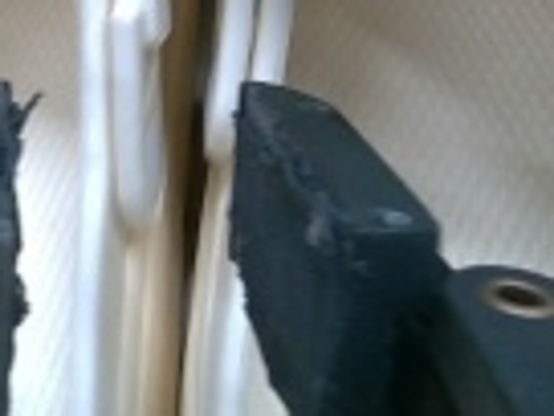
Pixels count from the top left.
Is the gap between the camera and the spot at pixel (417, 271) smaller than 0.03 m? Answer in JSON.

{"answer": false}

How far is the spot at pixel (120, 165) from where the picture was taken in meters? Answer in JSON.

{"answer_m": 0.152}

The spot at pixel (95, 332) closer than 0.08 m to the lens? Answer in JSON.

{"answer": false}

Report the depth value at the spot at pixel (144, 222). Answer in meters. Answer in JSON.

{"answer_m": 0.154}

